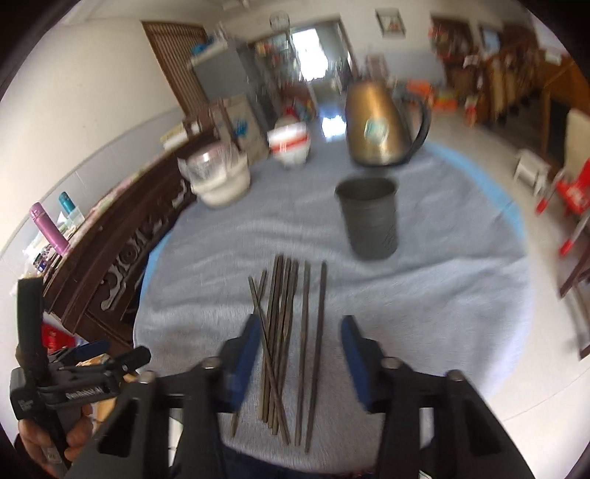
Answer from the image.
(1) Which is nearer in depth, the point at x=363, y=218 or the point at x=332, y=425?
A) the point at x=363, y=218
B) the point at x=332, y=425
Solution: B
(2) farther from camera: the point at x=124, y=146 or the point at x=346, y=171?
A) the point at x=124, y=146
B) the point at x=346, y=171
Solution: A
(3) Which is closer to the camera if you compare the point at x=136, y=327 and the point at x=364, y=445?
A) the point at x=136, y=327
B) the point at x=364, y=445
Solution: B
(4) How far is the point at x=116, y=247 from where the picture was taken?
A) 74cm
B) 28cm
C) 46cm
D) 17cm
Solution: C
(5) how far between the point at x=346, y=171 and the point at x=363, y=218
A) 3cm
B) 6cm
C) 14cm
D) 30cm
Solution: D
